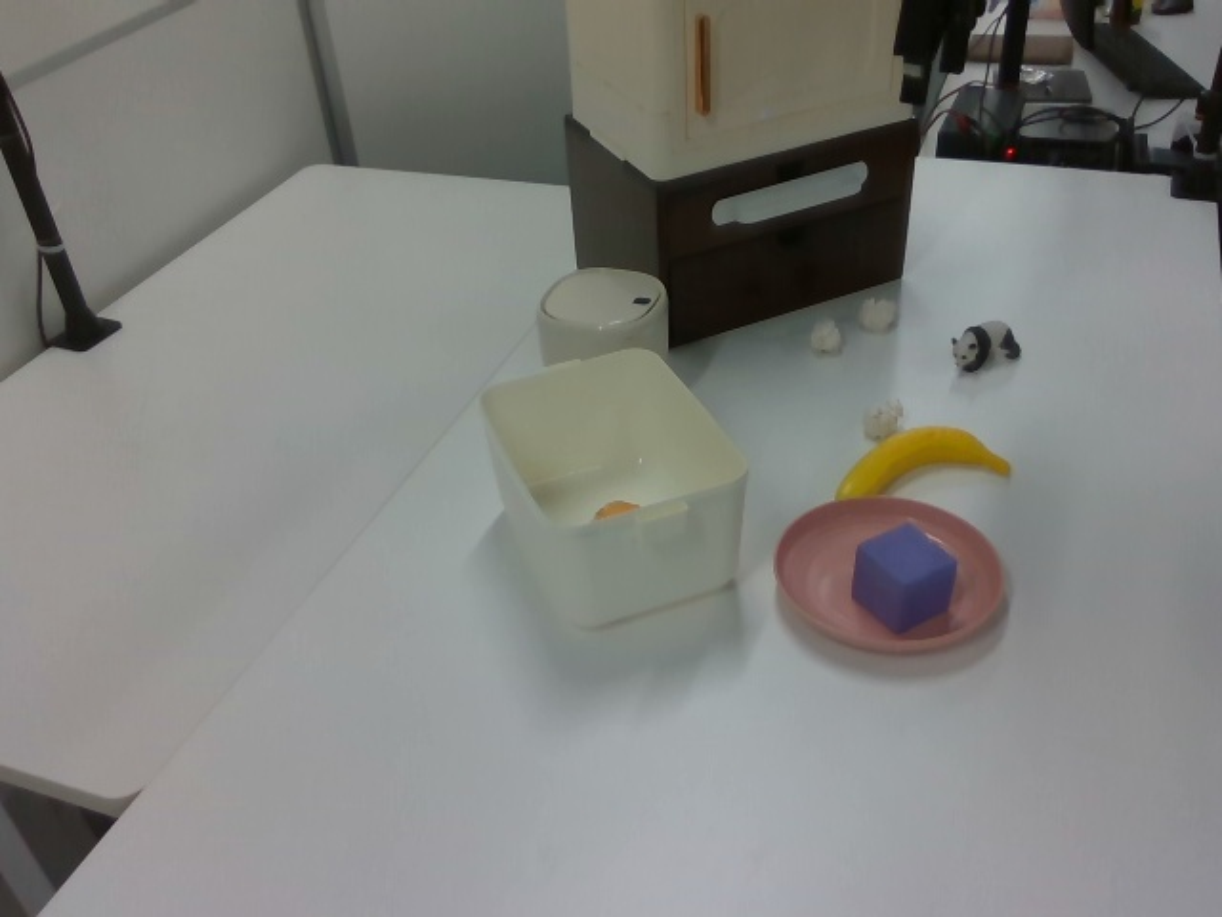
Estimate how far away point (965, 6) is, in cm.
101.1
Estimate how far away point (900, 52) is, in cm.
95.5
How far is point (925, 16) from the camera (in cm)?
93.2
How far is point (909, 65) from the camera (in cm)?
97.4
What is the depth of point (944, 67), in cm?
106.0
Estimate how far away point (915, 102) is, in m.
0.995
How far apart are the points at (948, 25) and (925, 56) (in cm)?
3.8
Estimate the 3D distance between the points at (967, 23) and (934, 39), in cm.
8.9
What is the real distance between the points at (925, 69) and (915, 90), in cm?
1.8
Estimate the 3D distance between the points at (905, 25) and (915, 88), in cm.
5.8
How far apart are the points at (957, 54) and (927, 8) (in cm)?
13.3
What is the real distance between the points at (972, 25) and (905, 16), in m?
0.123
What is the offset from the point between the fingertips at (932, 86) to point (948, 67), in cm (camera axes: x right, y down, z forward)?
2.2, -2.6, 2.8
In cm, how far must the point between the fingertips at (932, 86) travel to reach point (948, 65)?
4.4
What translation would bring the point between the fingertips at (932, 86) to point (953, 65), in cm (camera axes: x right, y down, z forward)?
2.6, -2.7, 2.4
